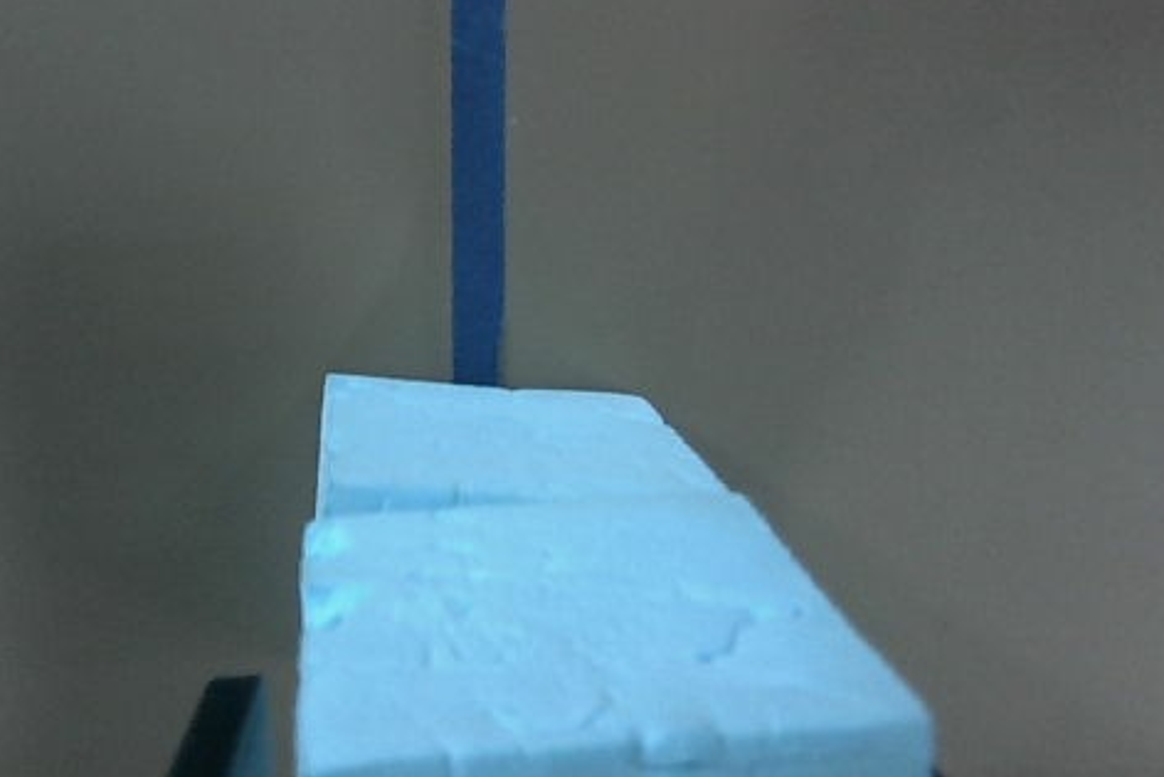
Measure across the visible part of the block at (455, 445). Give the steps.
True span ≈ 6.3 cm
Edge pixels: (321, 445), (684, 445)
Apparent span = 684 − 321 = 363 px
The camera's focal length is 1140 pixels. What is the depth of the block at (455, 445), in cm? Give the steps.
Depth = focal length × true span / apparent span = 1140 × 6.3 / 363 = 19.8 cm
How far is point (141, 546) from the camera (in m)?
0.225
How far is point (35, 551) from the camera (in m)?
0.224
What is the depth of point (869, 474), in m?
0.231
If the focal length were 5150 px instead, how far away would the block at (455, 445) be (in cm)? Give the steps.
Depth = focal length × true span / apparent span = 5150 × 6.3 / 363 = 89.4 cm
